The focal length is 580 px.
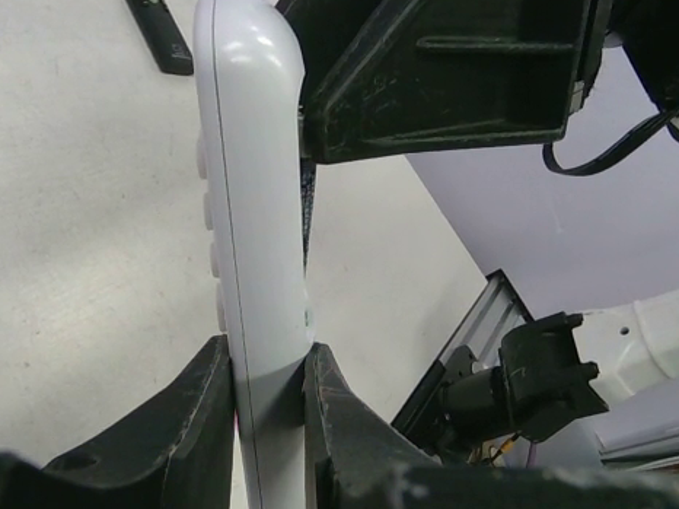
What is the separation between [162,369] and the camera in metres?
0.352

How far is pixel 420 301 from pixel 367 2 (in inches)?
19.69

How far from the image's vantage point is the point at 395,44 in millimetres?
138

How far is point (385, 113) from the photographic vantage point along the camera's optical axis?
0.142m

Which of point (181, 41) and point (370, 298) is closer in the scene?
point (181, 41)

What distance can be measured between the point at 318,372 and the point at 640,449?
0.805 meters

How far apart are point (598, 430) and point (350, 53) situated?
2.694ft

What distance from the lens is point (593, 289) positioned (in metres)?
0.765

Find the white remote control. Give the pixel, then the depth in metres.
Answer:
[248,194], 0.103 metres

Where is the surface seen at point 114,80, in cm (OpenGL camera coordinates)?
(-17.7, 13.6, -44.3)

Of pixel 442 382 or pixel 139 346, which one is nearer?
pixel 139 346

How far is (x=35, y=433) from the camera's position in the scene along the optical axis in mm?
277

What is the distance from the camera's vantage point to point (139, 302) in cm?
36.3

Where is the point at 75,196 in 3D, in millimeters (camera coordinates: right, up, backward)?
(-174, 39, -365)

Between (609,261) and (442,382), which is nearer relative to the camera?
(442,382)

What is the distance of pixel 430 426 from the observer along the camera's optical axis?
51.7cm

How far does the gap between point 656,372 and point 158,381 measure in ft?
1.184

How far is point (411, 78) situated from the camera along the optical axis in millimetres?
143
